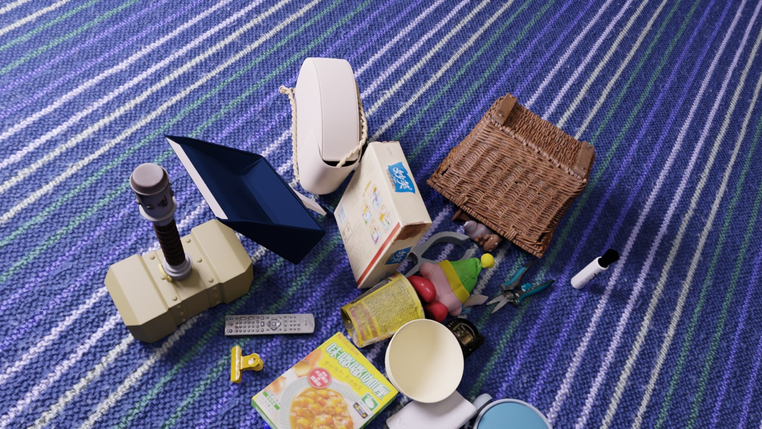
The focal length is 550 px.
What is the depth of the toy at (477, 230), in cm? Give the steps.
Edge pixels: (453, 214), (496, 247)
Real size ~ 10.0 cm
Size in the image = sqrt((496 - 453)**2 + (247 - 214)**2) = 54 px
Distance = focal length * real size / size in the image = 550 * 10.0 / 54 = 101.9 cm
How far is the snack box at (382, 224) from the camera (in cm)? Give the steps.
Edge pixels: (362, 156), (399, 267)
Real size ~ 18.8 cm
Size in the image = sqrt((399 - 362)**2 + (267 - 156)**2) = 117 px
Distance = focal length * real size / size in the image = 550 * 18.8 / 117 = 88.4 cm
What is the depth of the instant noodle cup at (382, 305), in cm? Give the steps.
Edge pixels: (346, 330), (415, 291)
Real size ~ 12.4 cm
Size in the image = sqrt((415 - 346)**2 + (330 - 291)**2) = 79 px
Distance = focal length * real size / size in the image = 550 * 12.4 / 79 = 86.3 cm
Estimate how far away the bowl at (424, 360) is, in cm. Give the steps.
Edge pixels: (424, 318), (424, 403)
Real size ~ 12.7 cm
Size in the image = 403 - 318 = 85 px
Distance = focal length * real size / size in the image = 550 * 12.7 / 85 = 82.2 cm
